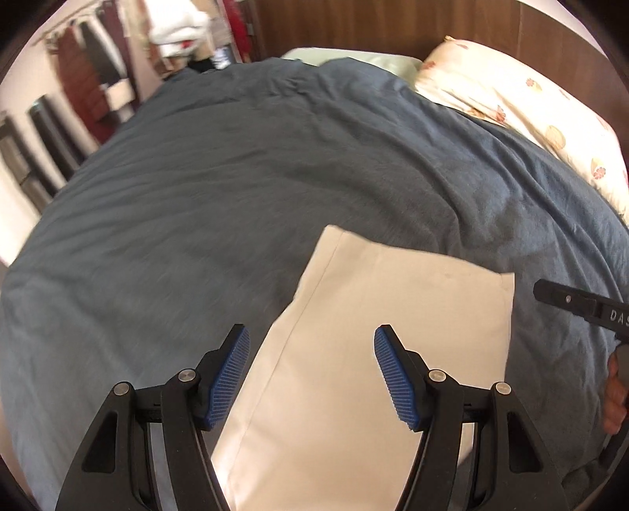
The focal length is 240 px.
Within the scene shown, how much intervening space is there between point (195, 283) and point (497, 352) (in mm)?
330

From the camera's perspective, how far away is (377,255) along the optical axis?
24.8 cm

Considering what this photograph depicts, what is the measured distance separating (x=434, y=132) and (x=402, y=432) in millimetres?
434

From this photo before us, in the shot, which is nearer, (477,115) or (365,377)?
(365,377)

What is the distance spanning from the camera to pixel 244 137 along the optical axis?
0.41 metres

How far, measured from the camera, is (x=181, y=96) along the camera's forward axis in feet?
2.09

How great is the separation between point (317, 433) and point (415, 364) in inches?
4.95

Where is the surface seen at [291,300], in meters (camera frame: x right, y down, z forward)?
(-0.019, 0.033, 0.237)

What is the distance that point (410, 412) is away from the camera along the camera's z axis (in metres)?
0.06

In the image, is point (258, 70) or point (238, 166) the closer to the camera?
point (238, 166)

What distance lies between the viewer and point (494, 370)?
0.536 feet

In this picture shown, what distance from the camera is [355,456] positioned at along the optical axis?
0.474ft

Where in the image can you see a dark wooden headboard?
[393, 28]

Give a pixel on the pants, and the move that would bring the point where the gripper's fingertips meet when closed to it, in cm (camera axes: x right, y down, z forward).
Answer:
(347, 347), offset (3.1, 3.3, 6.4)

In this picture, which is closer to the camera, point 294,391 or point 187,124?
point 294,391

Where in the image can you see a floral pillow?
(530, 117)

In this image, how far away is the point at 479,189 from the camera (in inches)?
10.72

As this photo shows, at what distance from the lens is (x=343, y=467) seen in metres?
0.14

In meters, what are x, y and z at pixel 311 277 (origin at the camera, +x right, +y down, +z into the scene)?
(0.001, 0.010, 0.238)

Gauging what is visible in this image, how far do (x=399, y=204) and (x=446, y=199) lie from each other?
0.07 m
